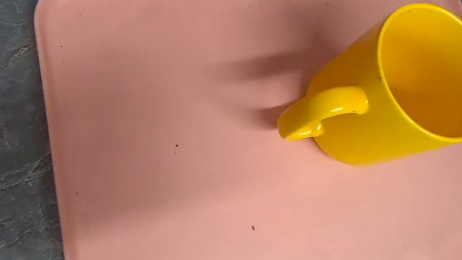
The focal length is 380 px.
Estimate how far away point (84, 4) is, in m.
0.28
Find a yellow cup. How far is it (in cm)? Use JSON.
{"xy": [388, 110], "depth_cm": 20.9}
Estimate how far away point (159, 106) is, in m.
0.27
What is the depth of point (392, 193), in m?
0.30
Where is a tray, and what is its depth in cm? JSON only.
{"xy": [244, 249], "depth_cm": 26.1}
